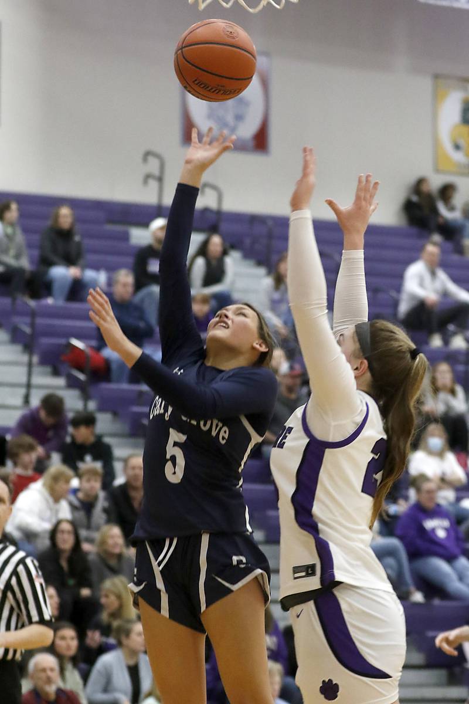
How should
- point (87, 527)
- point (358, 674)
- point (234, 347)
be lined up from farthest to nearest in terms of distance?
point (87, 527)
point (234, 347)
point (358, 674)

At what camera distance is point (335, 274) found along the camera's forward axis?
25077mm

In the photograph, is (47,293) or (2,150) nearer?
(47,293)

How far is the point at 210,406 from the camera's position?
5509mm

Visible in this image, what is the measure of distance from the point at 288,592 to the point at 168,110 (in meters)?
23.1

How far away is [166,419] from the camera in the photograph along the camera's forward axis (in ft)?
19.4

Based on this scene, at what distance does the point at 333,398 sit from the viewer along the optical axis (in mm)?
5085

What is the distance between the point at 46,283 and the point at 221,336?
45.6 feet

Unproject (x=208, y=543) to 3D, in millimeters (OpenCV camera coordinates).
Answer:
(-77, 567, 5731)

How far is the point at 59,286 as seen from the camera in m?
19.5

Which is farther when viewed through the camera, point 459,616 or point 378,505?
point 459,616

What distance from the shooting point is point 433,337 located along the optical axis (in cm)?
2205

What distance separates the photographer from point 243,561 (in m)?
5.76

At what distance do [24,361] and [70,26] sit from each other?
9885 millimetres

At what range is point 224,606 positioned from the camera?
18.6 ft

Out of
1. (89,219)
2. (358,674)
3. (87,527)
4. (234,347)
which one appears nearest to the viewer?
(358,674)

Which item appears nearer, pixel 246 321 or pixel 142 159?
pixel 246 321

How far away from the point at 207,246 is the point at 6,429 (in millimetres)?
4918

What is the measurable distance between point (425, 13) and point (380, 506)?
2592 cm

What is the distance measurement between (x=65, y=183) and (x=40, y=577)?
20486mm

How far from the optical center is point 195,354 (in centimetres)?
624

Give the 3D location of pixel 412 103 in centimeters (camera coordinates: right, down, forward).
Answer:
(283, -395, 3082)

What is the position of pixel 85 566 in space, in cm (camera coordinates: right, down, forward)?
(-99, 142, 1284)
